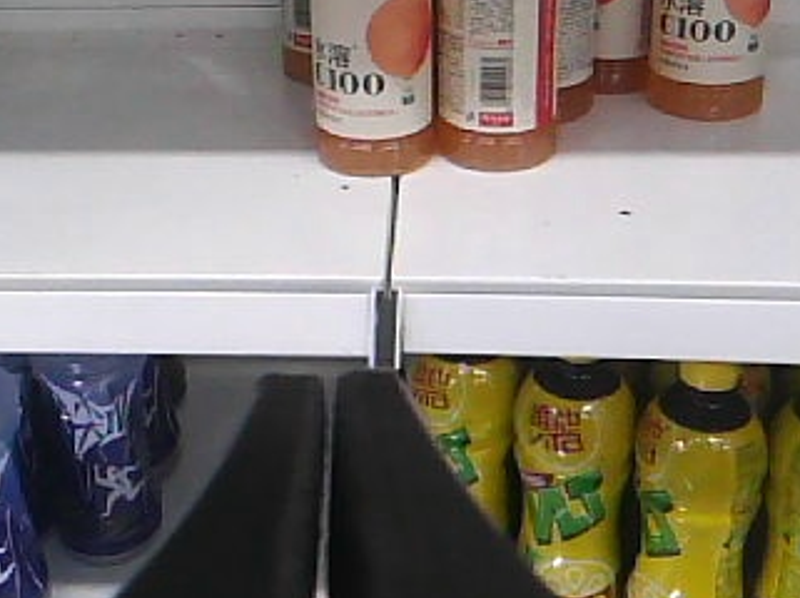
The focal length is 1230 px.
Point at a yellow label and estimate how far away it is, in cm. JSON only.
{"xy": [571, 444], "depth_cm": 67.4}
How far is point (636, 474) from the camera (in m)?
0.694
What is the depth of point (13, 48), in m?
0.843
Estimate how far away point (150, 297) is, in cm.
55.7
